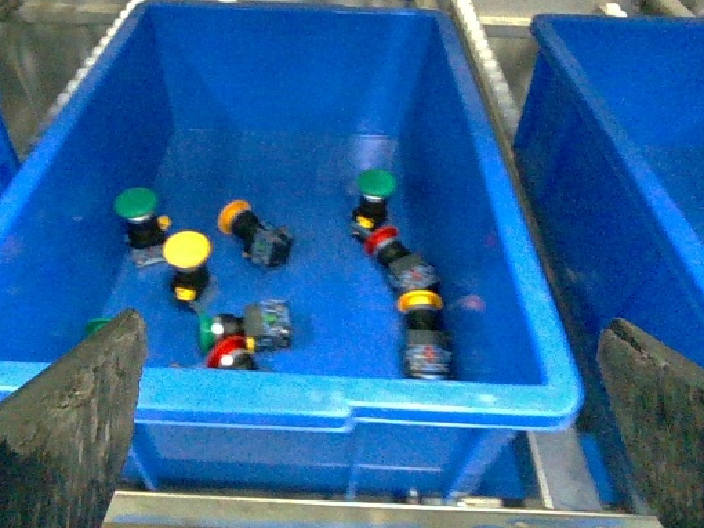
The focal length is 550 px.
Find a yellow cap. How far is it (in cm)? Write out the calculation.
Pixel: (185, 249)
Edge pixels: (163, 250), (210, 250)
Apparent span = 210 - 163 = 47 px
Physical span ≈ 4.2 cm
Depth = focal length × physical span / apparent span = 550 × 4.2 / 47 = 49.1 cm
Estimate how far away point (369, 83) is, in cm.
73.0
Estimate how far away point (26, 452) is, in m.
0.07
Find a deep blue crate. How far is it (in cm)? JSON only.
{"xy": [213, 104], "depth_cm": 74.7}
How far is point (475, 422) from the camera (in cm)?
27.7
